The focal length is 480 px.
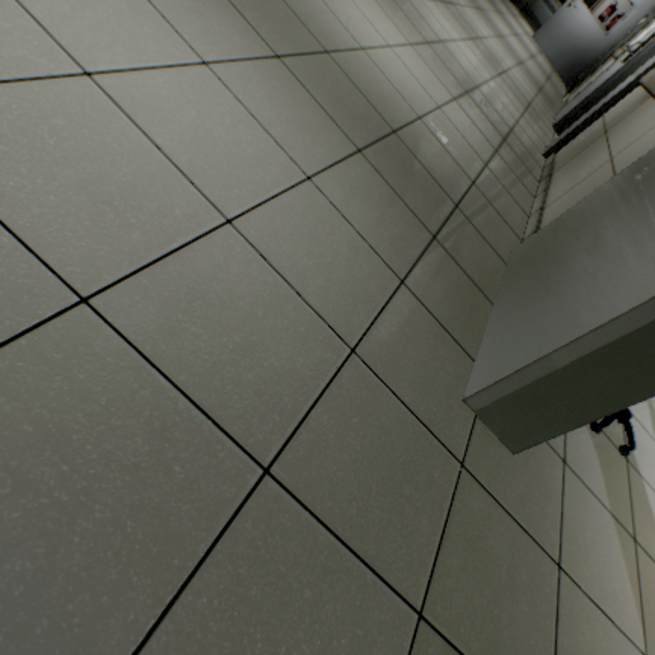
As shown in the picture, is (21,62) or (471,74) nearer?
(21,62)

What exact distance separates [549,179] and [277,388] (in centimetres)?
375

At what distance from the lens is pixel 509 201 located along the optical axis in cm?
328

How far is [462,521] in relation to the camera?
4.36ft

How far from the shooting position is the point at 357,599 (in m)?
1.00

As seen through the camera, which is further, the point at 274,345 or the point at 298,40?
the point at 298,40

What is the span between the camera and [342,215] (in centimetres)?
179

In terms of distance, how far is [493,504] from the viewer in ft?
4.78

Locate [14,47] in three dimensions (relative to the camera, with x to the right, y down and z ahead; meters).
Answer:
(-0.73, -0.65, 1.24)

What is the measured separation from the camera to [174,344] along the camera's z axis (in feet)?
3.52

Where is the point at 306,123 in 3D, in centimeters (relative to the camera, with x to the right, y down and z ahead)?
(-7, -80, 198)

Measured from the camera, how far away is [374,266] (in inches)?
68.7

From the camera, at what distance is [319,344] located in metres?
1.35

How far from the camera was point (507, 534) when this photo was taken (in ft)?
4.66

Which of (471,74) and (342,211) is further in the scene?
(471,74)

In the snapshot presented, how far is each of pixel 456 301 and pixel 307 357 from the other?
948 mm

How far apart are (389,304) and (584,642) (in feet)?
4.05

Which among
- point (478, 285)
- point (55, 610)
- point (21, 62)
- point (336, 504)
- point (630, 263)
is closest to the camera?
point (55, 610)

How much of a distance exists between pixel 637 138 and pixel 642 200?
1.47 meters

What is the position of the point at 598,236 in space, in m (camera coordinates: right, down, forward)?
(1.09, -0.36, 1.88)

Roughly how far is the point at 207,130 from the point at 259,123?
0.27 metres

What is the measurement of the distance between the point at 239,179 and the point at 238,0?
44.4 inches

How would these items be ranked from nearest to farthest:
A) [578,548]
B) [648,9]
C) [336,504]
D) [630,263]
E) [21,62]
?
[336,504] < [21,62] < [630,263] < [578,548] < [648,9]
